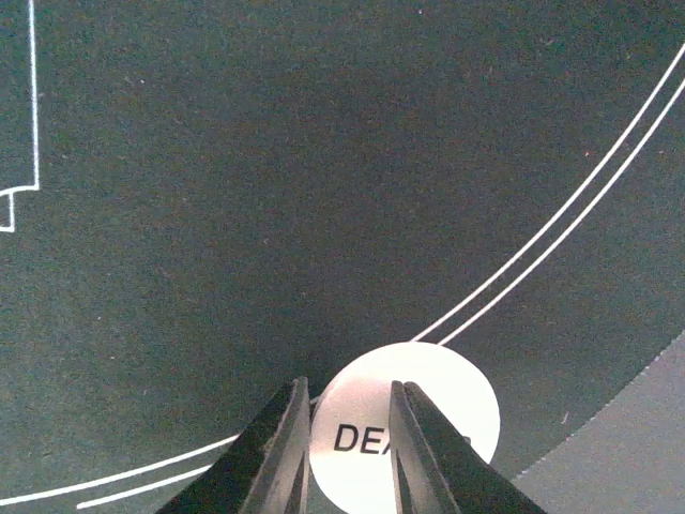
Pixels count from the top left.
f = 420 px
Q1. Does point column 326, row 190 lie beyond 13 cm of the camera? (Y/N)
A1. N.

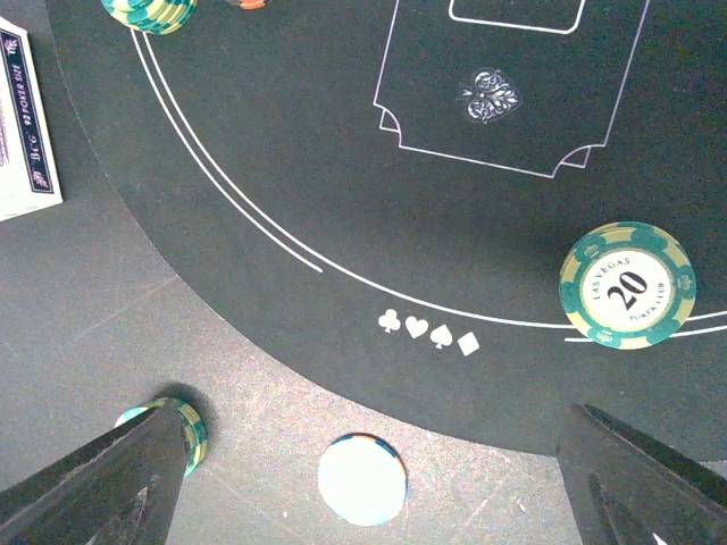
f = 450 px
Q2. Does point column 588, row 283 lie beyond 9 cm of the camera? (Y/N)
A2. Y.

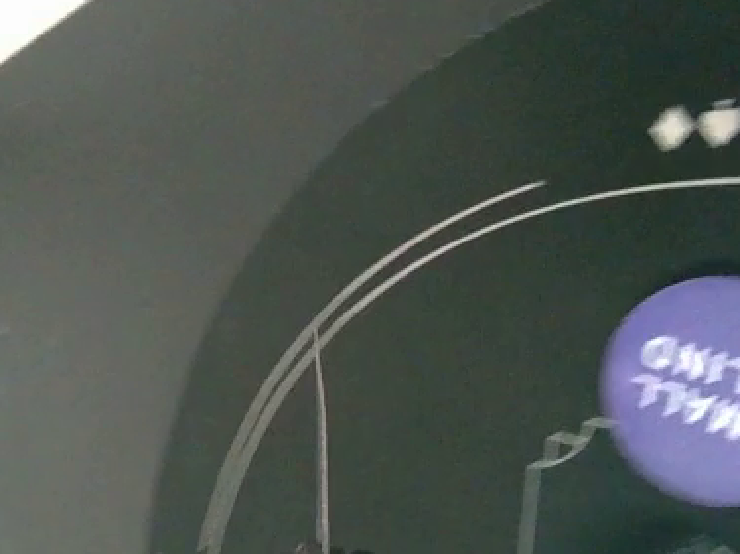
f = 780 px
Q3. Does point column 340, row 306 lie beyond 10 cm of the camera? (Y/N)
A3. Y.

